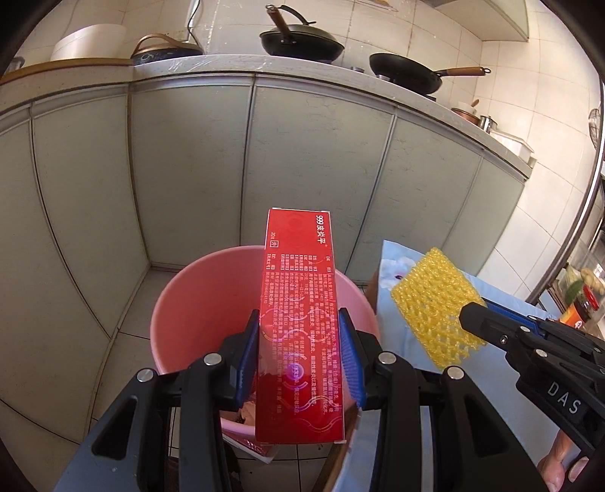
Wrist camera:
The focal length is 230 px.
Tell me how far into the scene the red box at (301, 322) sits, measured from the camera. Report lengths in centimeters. 10.8 cm
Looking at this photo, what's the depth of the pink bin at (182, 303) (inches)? 9.0 in
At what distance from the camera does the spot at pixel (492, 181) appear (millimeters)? 647 mm
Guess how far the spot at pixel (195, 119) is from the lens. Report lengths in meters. 0.503 m
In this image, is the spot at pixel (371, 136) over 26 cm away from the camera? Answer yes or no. Yes
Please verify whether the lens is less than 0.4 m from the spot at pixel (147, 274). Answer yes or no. No
